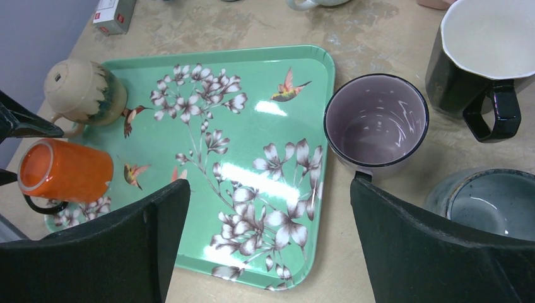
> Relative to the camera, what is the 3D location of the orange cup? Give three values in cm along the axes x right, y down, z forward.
[-28.9, 2.0, 37.8]
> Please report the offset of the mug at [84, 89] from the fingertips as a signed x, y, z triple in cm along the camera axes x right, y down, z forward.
[-27.5, -11.2, 24.9]
